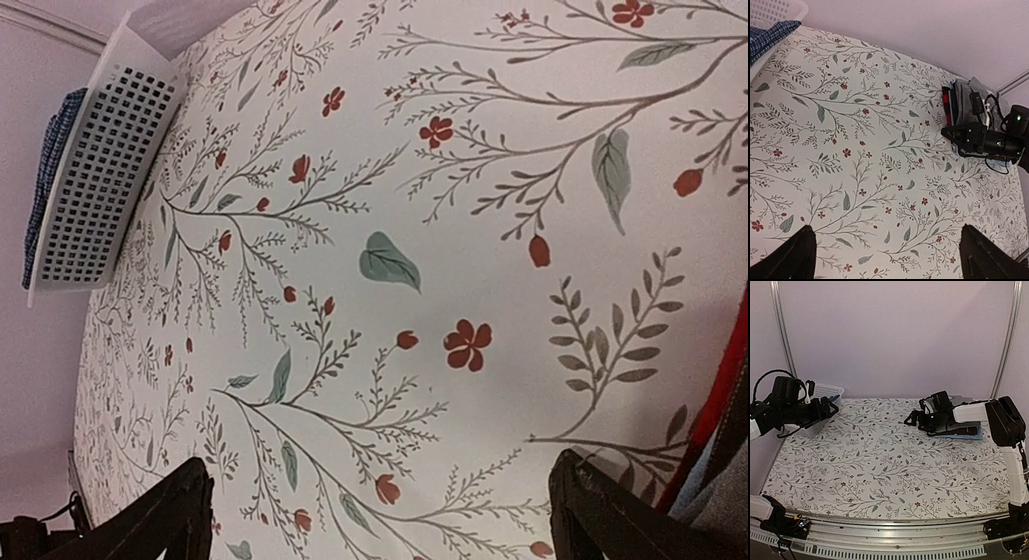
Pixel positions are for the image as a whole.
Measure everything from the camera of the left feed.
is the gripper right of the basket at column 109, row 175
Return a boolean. true
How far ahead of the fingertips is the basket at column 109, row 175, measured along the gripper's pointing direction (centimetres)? 29.8 centimetres along the approach axis.
